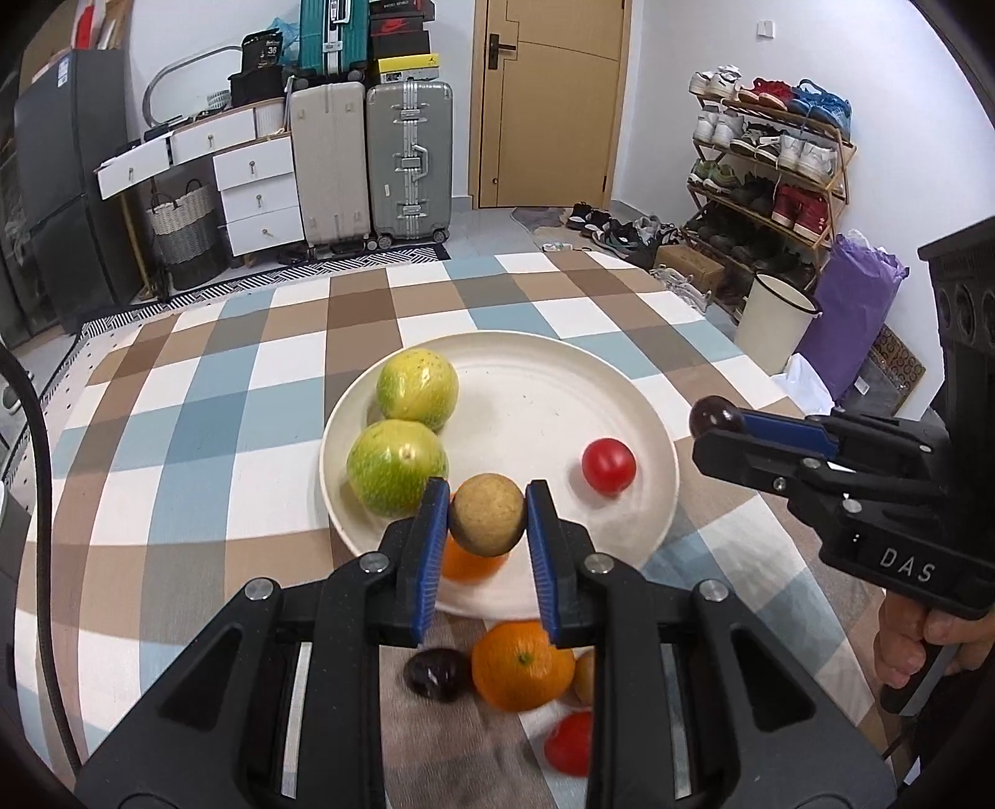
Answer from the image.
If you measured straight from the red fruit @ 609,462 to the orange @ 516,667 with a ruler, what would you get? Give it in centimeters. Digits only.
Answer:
11.5
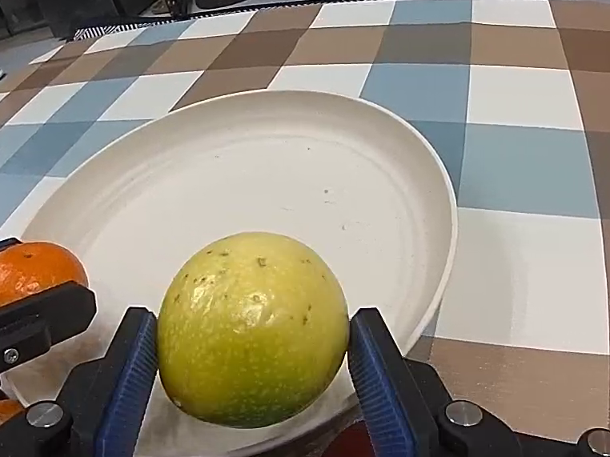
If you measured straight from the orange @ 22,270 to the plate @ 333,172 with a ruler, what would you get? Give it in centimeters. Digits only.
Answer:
14.4
